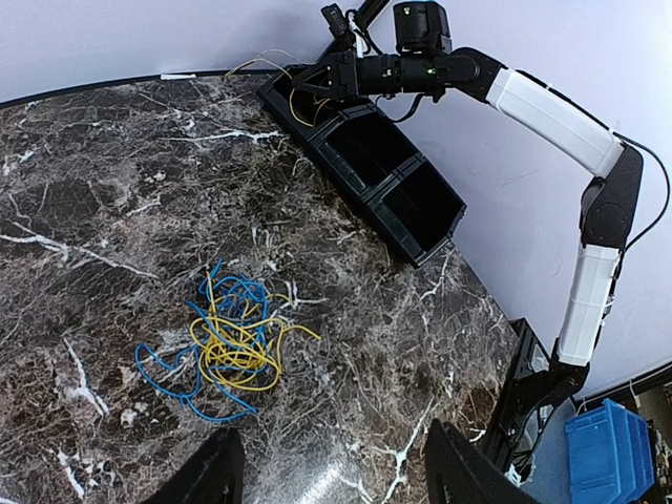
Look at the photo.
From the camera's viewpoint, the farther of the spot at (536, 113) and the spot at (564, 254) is the spot at (564, 254).
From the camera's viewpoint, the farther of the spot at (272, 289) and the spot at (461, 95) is the spot at (461, 95).
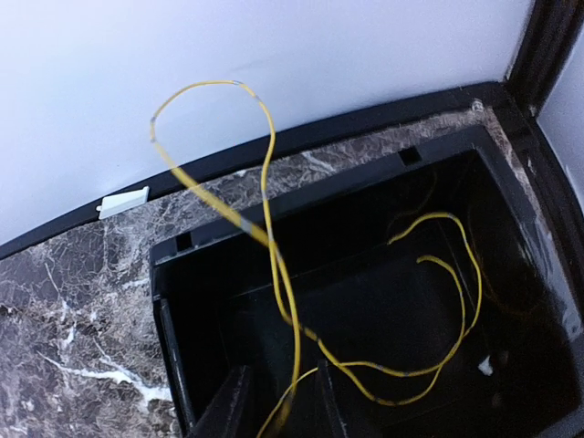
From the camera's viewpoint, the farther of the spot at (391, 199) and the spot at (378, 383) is the spot at (378, 383).
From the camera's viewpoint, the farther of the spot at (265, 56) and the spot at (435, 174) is the spot at (265, 56).
